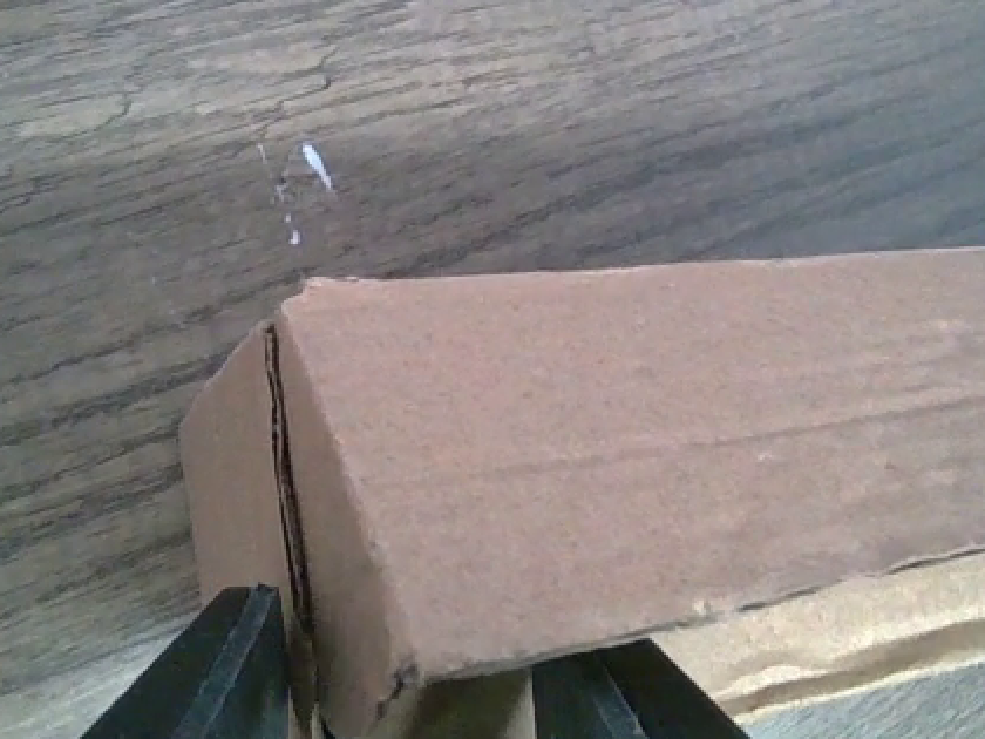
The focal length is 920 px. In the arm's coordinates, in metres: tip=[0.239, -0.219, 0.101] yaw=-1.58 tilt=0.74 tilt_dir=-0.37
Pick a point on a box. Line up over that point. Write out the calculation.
Box: at (831, 472)
Where the gripper would land: (411, 638)
Gap right in the picture: about 0.038 m
Gap up in the picture: about 0.016 m
Picture right, in the arm's axes = (cos(yaw), sin(yaw)) = (cos(-1.58), sin(-1.58)) = (-0.009, -1.000)
Picture up, in the arm's axes = (-sin(yaw), cos(yaw)) = (1.000, -0.009)
Move = gap right * picture right + gap up * picture up = 0.038 * (-0.009, -1.000) + 0.016 * (1.000, -0.009) = (0.016, -0.038) m
New position = tip + move = (0.239, -0.219) + (0.016, -0.038) = (0.255, -0.257) m
Length of the move = sqrt(0.016^2 + (-0.038)^2) = 0.041 m
Lined up before moving (within 0.02 m)? 0.041 >= 0.02, so no
